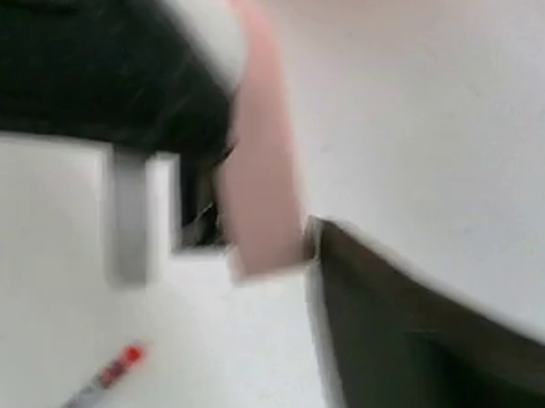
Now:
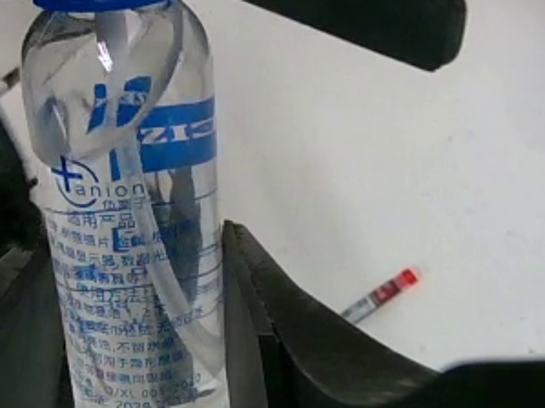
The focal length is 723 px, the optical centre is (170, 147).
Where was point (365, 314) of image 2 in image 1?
[91, 399]
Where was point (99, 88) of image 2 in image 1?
out of view
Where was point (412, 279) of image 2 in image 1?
[136, 356]
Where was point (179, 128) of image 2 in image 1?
moved
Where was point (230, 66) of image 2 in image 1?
out of view
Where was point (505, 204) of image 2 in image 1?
[217, 266]
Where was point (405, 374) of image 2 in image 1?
on the gripper
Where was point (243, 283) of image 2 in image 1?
on the gripper
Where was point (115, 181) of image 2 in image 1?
out of view
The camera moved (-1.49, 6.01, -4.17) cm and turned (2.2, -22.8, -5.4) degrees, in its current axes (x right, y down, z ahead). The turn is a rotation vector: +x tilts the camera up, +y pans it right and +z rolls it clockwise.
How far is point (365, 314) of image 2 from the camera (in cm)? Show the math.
In image 1: (91, 399)
Lens distortion: small
With the camera's turn undone = (91, 399) rotated by (-2.2, 22.8, 5.4) degrees = (359, 444)
Disparity in y = 444 - 314 = 130 px
Pixels from centre = 444 - 147 = 297 px
Depth = (focal length * move down - pixels from centre * move ahead) / disparity = (723 * 6.01 - 297 * (-4.17)) / 130 = (4345.23 - (-1238.49)) / 130 = 5583.72 / 130 = 43.0 cm
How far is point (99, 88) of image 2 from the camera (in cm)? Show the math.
In image 1: out of view, so can't triangulate
Depth by eye: about 10.7 cm
